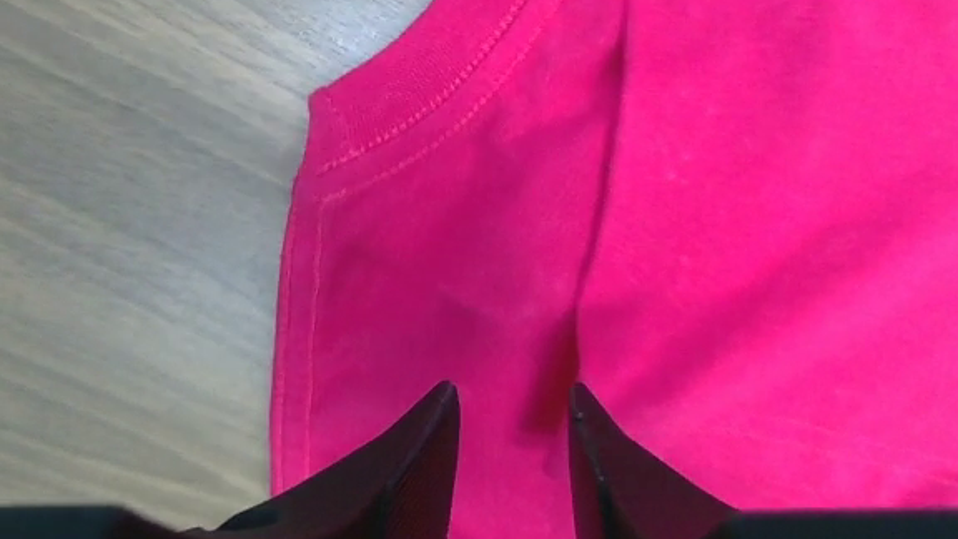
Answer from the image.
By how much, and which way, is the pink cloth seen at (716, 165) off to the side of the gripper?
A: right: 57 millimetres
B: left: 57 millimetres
A
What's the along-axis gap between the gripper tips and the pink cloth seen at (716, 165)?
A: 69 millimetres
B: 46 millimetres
A
